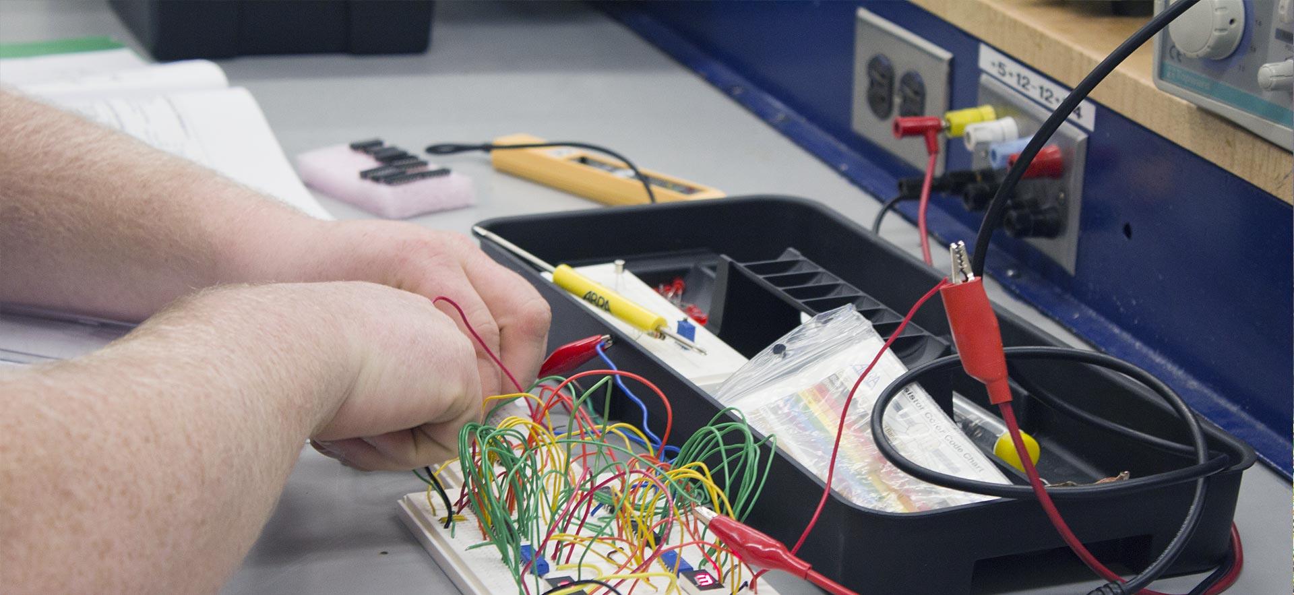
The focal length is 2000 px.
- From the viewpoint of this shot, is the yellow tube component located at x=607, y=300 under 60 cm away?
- No
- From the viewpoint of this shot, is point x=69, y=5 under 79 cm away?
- No
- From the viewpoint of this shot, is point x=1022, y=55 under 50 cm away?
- No
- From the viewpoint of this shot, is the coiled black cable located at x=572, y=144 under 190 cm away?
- Yes
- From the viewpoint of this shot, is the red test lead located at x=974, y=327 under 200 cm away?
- Yes
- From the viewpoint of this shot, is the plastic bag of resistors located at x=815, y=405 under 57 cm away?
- No
